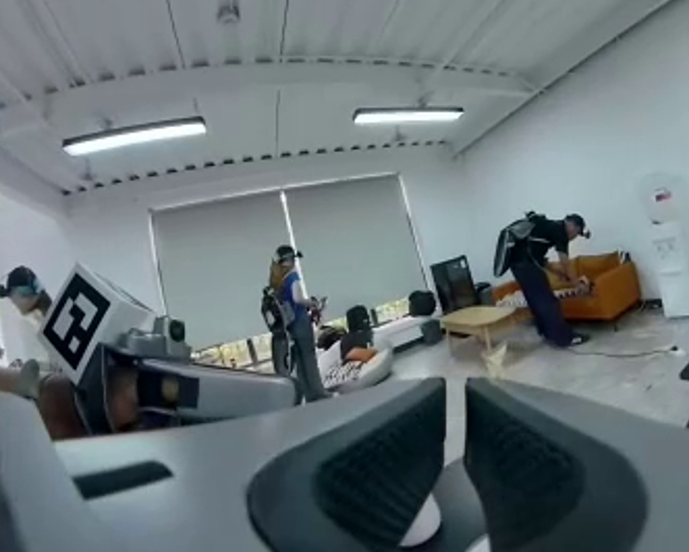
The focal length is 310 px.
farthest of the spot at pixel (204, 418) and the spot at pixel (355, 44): the spot at pixel (355, 44)
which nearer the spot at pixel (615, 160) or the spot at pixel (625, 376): the spot at pixel (625, 376)
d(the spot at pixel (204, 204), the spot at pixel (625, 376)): 479 centimeters
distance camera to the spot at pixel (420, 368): 332 centimeters
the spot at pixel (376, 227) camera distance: 454 centimeters
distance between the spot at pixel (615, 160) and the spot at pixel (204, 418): 344 centimeters
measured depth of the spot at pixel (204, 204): 418 centimeters
